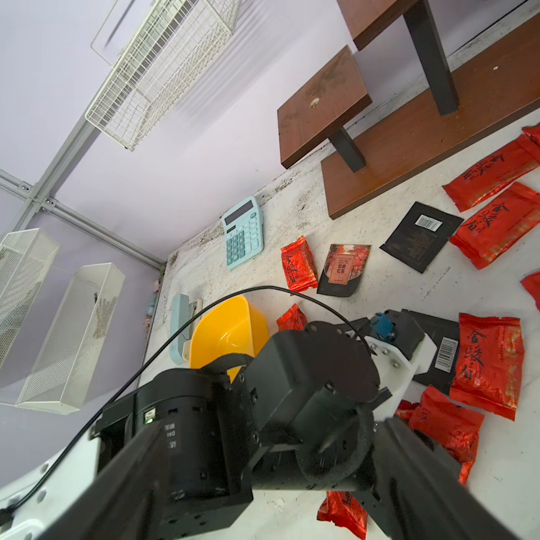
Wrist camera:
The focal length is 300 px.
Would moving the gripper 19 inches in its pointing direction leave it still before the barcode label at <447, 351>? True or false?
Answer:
False
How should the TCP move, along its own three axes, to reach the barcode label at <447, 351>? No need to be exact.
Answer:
Right: 8 inches, down: 6 inches, forward: 8 inches
